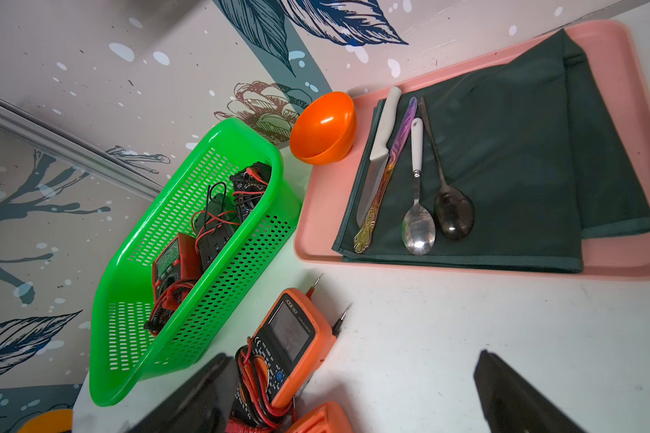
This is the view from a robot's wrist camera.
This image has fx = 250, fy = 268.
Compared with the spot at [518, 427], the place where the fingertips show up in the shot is higher.
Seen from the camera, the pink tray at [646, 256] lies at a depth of 19.3 cm.
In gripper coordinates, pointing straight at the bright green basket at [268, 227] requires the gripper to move down.
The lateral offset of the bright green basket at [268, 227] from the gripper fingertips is 11.7 cm to the left.
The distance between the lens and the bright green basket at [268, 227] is 33.8 cm.
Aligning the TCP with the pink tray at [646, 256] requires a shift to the right.
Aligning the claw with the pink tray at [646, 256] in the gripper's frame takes 22.3 cm to the right and 2.1 cm down.
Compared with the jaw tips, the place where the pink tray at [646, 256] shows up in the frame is higher.
